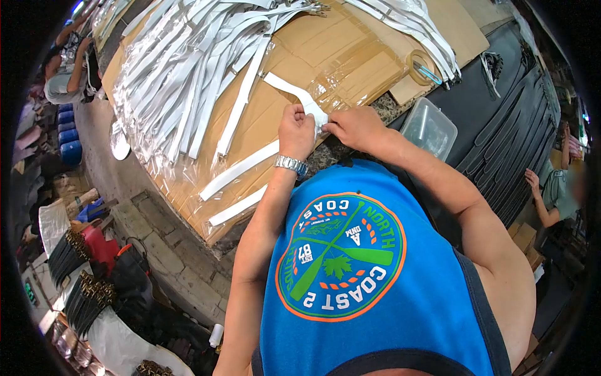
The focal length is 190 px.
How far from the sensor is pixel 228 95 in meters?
0.406

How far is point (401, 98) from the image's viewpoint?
39.2cm

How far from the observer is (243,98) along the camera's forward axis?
1.329ft

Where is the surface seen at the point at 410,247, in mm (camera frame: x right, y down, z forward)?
(118, 56, 184)

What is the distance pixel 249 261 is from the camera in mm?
309

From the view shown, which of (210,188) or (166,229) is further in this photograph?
(166,229)

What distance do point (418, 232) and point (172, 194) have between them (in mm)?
639

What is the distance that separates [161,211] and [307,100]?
5.391 feet

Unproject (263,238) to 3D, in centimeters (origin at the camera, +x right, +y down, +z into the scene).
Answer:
(-7.0, 7.1, 32.0)

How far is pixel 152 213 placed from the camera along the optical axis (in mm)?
1244

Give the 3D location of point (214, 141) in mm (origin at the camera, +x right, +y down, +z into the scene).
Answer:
(-235, -144, 452)

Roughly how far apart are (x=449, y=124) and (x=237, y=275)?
625 mm

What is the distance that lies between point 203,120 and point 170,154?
138mm

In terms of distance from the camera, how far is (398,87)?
15.23 inches

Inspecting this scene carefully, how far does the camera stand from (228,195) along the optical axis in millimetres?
498

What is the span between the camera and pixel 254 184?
484 mm

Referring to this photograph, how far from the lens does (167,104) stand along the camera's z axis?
365mm

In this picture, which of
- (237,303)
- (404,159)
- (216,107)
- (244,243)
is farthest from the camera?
(216,107)

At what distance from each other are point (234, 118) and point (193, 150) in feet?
0.471

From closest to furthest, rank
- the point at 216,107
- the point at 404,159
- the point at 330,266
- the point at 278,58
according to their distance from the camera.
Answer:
1. the point at 330,266
2. the point at 404,159
3. the point at 278,58
4. the point at 216,107

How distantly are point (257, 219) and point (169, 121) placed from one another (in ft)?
1.242

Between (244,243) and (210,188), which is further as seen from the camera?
(210,188)

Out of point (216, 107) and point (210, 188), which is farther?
point (210, 188)
